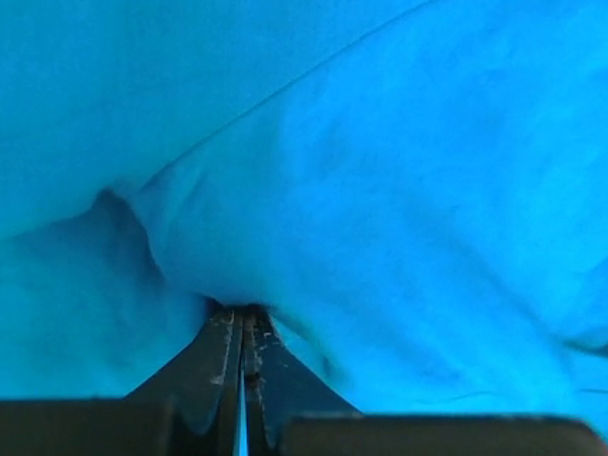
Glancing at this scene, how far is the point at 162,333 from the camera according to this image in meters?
0.144

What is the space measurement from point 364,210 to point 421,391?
0.247ft

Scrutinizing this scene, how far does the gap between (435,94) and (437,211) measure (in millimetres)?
34

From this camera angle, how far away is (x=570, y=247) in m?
0.209

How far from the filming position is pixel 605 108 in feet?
0.590

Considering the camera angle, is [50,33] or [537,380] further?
[537,380]

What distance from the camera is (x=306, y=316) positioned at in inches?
6.32

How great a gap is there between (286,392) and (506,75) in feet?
0.388

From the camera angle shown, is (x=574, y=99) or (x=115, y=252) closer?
(x=115, y=252)

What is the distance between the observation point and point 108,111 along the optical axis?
0.364 ft

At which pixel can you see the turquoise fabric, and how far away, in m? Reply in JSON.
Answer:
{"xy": [363, 115], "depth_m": 0.144}

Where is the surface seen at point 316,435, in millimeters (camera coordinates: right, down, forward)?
(1, 13, 34)

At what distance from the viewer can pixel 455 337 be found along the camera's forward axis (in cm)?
18.3

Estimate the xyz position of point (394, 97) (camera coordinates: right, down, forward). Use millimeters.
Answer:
(23, -34, 147)

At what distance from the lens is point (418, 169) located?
0.519 ft

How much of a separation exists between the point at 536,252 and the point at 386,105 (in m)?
0.092

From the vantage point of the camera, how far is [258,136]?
13.3 cm

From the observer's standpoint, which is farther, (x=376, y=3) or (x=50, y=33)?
(x=376, y=3)
